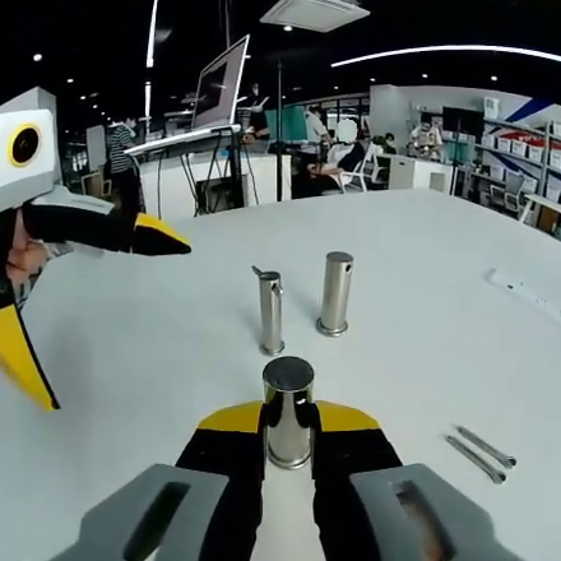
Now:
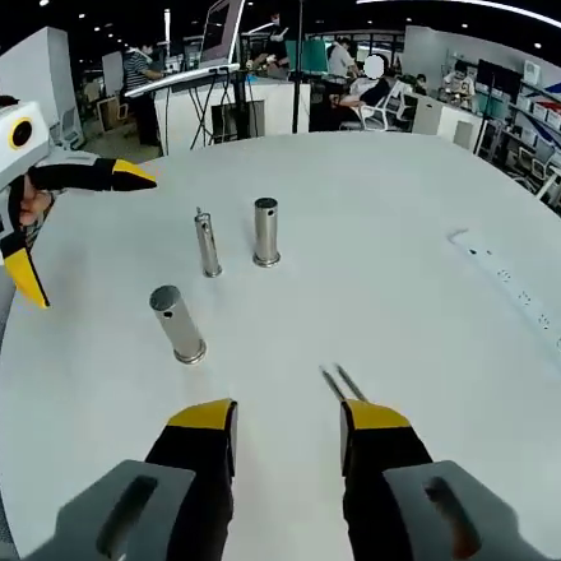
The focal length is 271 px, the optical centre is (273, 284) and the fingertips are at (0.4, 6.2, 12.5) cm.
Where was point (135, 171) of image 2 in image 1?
[163, 228]
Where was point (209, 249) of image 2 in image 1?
[275, 316]
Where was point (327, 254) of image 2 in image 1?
[390, 314]
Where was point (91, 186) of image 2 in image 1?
[103, 244]
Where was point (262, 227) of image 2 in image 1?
[333, 287]
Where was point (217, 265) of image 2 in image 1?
[280, 339]
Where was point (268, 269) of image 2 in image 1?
[338, 338]
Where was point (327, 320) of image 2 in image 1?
[423, 382]
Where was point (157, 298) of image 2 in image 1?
[273, 374]
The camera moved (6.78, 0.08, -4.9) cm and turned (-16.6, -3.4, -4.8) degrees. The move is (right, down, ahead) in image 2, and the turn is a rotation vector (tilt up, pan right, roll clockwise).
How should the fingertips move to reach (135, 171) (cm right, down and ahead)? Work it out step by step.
In image 1: (163, 228)
Lens distortion: too large to triangulate
Depth: about 21.8 cm
Right of the camera: about -13.2 cm
Down from the camera: about -10.8 cm
From the fingertips = (right, down, depth) - fingertips = (-13.2, -10.8, 21.8) - (0.4, 6.2, 12.5) = (-13.6, -17.0, 9.3) cm
Between the fingers? no
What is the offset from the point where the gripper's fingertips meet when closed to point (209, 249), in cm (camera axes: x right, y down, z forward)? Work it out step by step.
In image 1: (275, 316)
Lens distortion: small
Without the rotation = (275, 316) rotated by (16.6, 3.4, 4.8) degrees = (292, 238)
Disparity in x = 292 - 209 = 83 px
Pixels from centre = 292 - 273 = 19 px
Depth = (focal length * move right - pixels from centre * move ahead) / disparity = (271 * 6.78 - 19 * (-4.9)) / 83 = (1837.38 - (-93.1)) / 83 = 1930.48 / 83 = 23.3 cm
Right of the camera: about -5.7 cm
Down from the camera: about -3.1 cm
From the fingertips = (right, down, depth) - fingertips = (-5.7, -3.1, 23.3) - (0.4, 6.2, 12.5) = (-6.1, -9.3, 10.8) cm
Between the fingers? no
